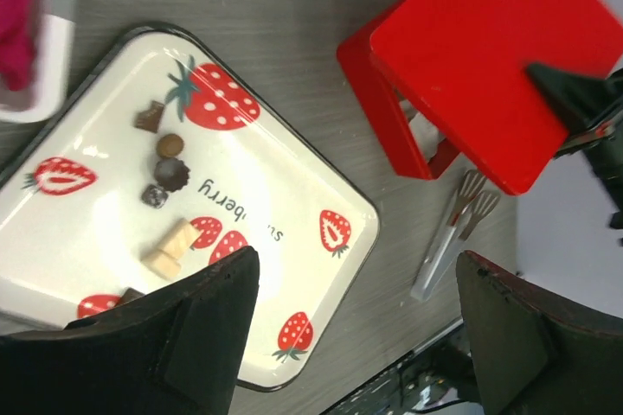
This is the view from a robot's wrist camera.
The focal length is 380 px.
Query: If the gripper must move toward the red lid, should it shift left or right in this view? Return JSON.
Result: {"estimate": "right"}
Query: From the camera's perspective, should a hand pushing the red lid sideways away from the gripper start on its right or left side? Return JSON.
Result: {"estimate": "left"}
